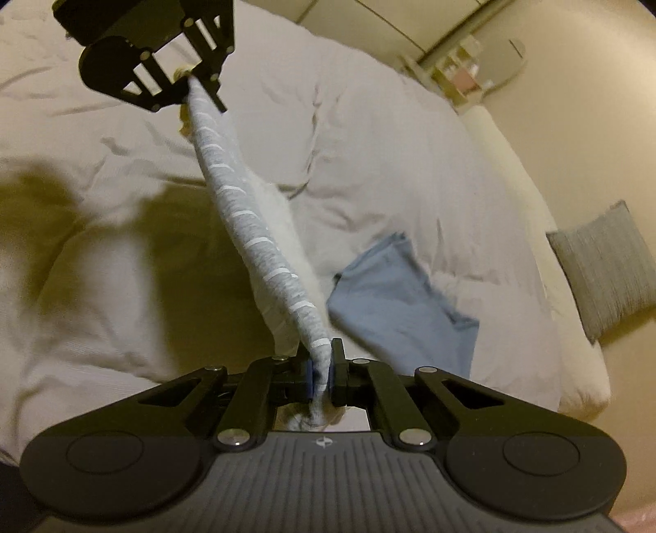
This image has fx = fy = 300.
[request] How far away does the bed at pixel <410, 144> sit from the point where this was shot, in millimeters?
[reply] 648 mm.
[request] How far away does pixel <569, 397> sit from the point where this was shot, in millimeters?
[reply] 651 mm.
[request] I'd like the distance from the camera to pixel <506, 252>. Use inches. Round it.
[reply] 30 in.
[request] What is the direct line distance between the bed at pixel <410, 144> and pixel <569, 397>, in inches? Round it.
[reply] 34 in.
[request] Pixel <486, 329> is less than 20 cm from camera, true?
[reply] Nope.
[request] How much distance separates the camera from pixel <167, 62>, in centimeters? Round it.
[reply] 43 cm.
